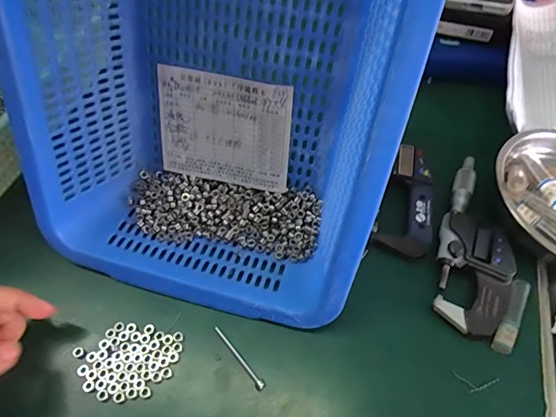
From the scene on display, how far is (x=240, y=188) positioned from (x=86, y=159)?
122 mm

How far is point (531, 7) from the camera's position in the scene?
53.0 centimetres

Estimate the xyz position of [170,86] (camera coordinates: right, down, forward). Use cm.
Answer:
(-8.3, -9.5, 31.9)

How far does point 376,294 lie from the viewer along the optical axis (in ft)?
1.039

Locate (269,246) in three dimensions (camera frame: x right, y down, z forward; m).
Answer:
(-0.007, 0.030, 0.331)

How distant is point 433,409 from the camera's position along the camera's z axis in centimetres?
27.8

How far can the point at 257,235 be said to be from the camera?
1.104 ft

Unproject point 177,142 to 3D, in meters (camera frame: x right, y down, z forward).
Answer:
(-0.084, -0.055, 0.344)

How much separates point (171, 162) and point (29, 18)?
5.76 inches

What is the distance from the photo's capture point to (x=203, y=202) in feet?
1.138

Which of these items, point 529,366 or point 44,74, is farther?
point 529,366

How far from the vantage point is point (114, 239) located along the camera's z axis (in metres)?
0.328

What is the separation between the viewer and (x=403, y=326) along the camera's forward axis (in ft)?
0.999

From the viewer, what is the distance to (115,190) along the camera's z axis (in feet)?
1.152

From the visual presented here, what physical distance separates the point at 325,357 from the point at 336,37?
0.732 feet

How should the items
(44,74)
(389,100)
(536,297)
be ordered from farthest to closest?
1. (536,297)
2. (44,74)
3. (389,100)

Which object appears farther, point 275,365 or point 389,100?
point 275,365

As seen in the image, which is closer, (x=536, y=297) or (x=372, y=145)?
(x=372, y=145)

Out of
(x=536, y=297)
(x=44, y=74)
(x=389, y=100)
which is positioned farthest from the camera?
(x=536, y=297)

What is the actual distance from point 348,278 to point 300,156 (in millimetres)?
112

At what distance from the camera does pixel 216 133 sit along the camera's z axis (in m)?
0.328

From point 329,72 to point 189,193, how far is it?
0.153m

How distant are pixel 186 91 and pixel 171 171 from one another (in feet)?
0.249
